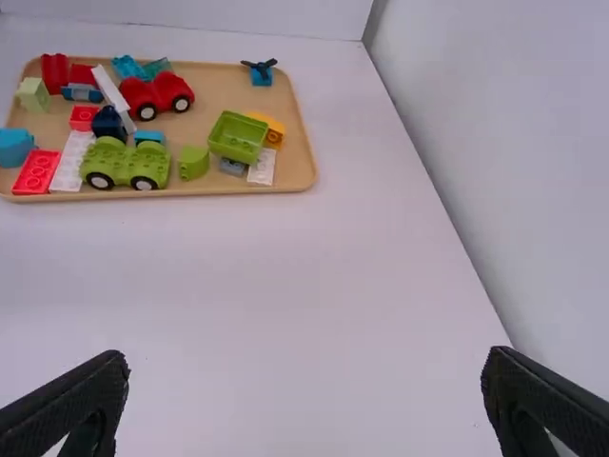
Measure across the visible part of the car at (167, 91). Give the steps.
Physical span ≈ 8.5 cm
Edges: (128, 101), (189, 86)
Span in the image = √((189 - 128)² + (101 - 86)²) = 63 px
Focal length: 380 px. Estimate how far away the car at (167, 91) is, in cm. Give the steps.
Depth = focal length · physical span / span in the image = 380 · 8.5 / 63 = 51.3 cm
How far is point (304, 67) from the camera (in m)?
0.665
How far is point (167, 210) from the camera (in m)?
0.439
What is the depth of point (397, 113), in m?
0.643
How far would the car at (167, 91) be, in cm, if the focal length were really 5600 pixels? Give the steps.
Depth = focal length · physical span / span in the image = 5600 · 8.5 / 63 = 755.6 cm
